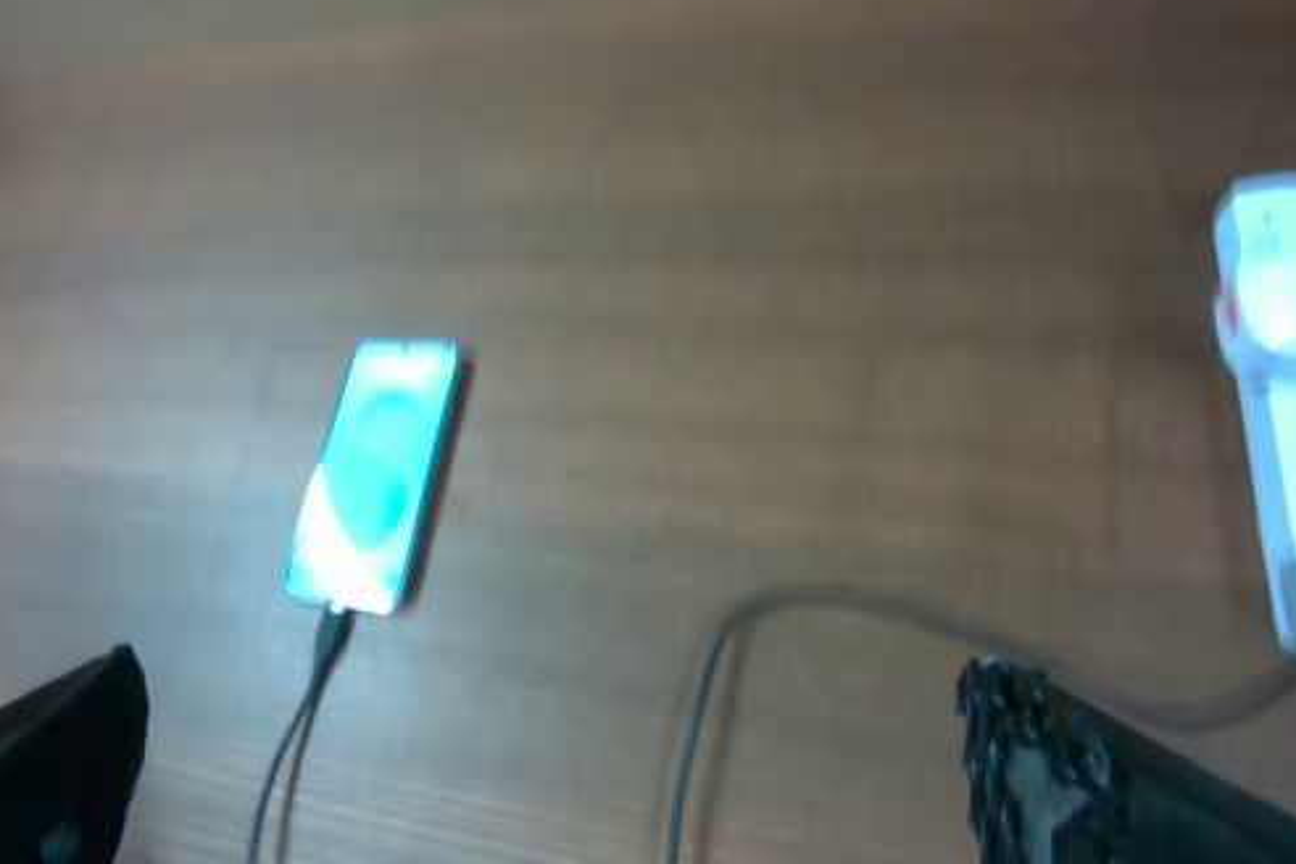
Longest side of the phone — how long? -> Around 150 millimetres.
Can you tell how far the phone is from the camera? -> Around 444 millimetres.
